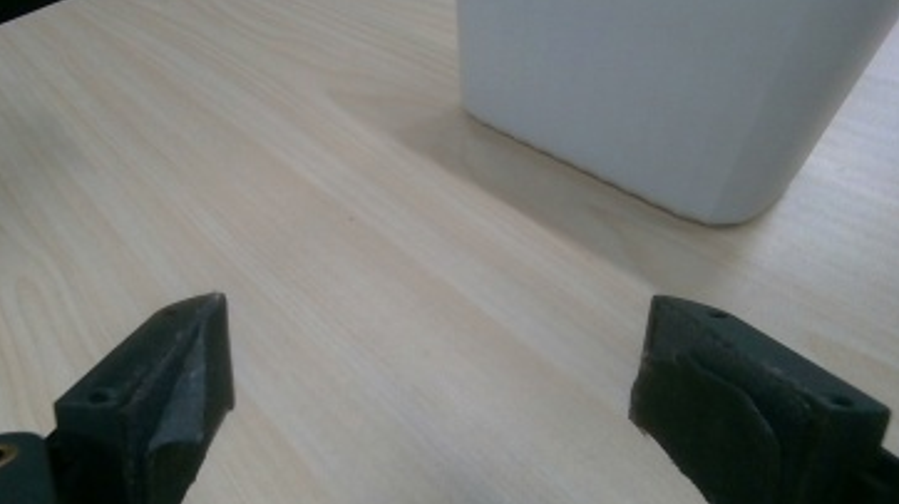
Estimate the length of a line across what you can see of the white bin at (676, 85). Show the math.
Actual size: about 13.7 cm
Opposite edges: (465, 105), (838, 105)
Size in the image = 838 - 465 = 373 px
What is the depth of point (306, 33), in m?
0.336
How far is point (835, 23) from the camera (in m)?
0.139
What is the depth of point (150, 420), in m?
0.068
